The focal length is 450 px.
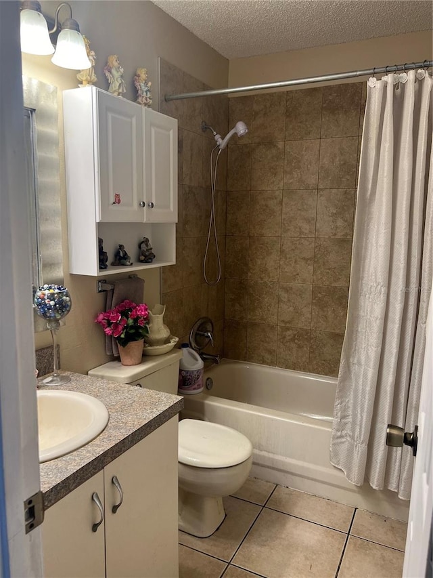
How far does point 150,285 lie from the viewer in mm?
2488

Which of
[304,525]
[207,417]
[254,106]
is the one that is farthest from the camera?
[254,106]

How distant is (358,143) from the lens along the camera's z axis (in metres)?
2.83

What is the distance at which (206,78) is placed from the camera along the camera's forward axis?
9.43 feet

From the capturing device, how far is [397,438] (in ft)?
3.36

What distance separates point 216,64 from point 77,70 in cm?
144

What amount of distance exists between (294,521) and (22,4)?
243 centimetres

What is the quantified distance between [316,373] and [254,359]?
0.47m

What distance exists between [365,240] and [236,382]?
1.62 metres

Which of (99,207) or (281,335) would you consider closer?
(99,207)

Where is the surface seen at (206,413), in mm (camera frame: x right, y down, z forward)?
(-61, 717, 2582)

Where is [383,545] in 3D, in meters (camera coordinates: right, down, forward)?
(0.76, 1.16, 2.02)

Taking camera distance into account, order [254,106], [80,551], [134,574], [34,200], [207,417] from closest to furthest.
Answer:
[80,551] < [134,574] < [34,200] < [207,417] < [254,106]

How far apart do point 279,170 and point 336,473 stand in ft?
6.38

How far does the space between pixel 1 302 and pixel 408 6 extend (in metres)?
2.63

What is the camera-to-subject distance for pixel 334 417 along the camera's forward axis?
2.28 meters

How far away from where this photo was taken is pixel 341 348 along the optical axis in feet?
10.0

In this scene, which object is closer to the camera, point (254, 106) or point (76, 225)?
point (76, 225)

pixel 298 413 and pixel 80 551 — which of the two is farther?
pixel 298 413

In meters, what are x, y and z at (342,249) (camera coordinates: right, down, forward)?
(0.84, -0.27, 2.97)

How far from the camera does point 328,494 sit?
235 cm

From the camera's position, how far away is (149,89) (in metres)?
2.21

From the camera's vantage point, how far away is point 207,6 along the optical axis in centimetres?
234
